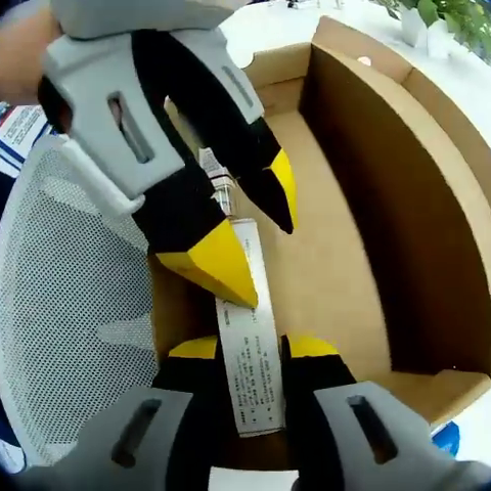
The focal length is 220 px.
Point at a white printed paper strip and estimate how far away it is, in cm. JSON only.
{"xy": [251, 358], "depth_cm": 9.3}
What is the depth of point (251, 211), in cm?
19.0
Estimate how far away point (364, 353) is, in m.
0.13
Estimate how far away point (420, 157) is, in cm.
8.3
